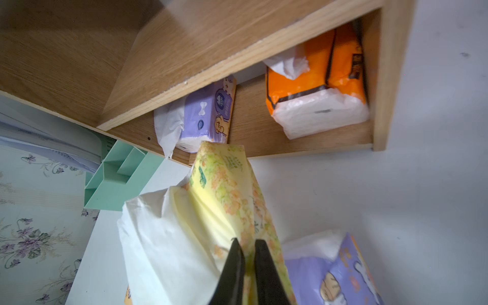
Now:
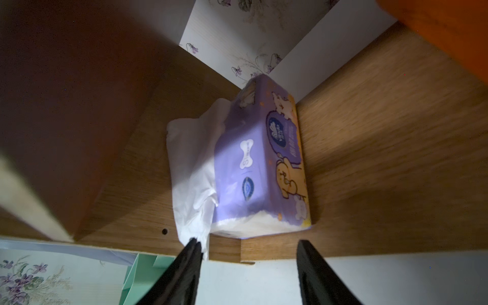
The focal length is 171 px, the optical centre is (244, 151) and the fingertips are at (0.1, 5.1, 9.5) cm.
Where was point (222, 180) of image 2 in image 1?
[187, 118]
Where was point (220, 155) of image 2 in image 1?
[188, 106]
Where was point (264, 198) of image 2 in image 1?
[207, 131]
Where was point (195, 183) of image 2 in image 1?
[171, 116]
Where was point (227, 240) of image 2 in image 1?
[182, 152]
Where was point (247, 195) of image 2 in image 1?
[199, 128]
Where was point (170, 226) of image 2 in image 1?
[152, 136]
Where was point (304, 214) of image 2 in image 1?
[223, 142]
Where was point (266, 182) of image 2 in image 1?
[209, 124]
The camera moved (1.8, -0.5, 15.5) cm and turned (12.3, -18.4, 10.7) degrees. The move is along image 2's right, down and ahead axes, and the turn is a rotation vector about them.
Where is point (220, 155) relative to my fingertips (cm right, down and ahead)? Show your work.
Match in image 1: (188, 106)
Lens distortion: small
With the camera's turn undone = (188, 106) rotated by (-12.3, 18.4, -10.7) degrees = (242, 150)
Parallax in x = 242 - 220 = 22 px
Pixels from centre = 242 - 244 = -2 px
Depth = (focal length · move right - pixels from centre · move ahead) / parallax = (171 · 1.8 - (-2) · 15.5) / 22 = (307.8 - (-31)) / 22 = 338.8 / 22 = 15.4 cm
Right of the camera = (x - centre x) · depth / focal length = (220 - 244) · 15.4 / 171 = -2.2 cm
Down from the camera = (y - centre y) · depth / focal length = (155 - 151) · 15.4 / 171 = 0.4 cm
Offset = (right, down, depth) - fingertips = (-2.2, 0.4, 15.4) - (0.1, 5.1, 9.5) = (-2.3, -4.7, 5.9) cm
Would the fingertips close on that exact spot? no
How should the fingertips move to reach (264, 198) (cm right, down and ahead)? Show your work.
Match in image 1: (207, 131)
Lens distortion: small, but non-square pixels can throw off triangulation
Estimated depth ≈ 11.0 cm
Right of the camera ≈ 1.3 cm
Down from the camera ≈ 2.8 cm
Offset = (right, down, depth) - fingertips = (1.3, 2.8, 11.0) - (0.1, 5.1, 9.5) = (1.2, -2.3, 1.5) cm
Would the fingertips close on that exact spot? no
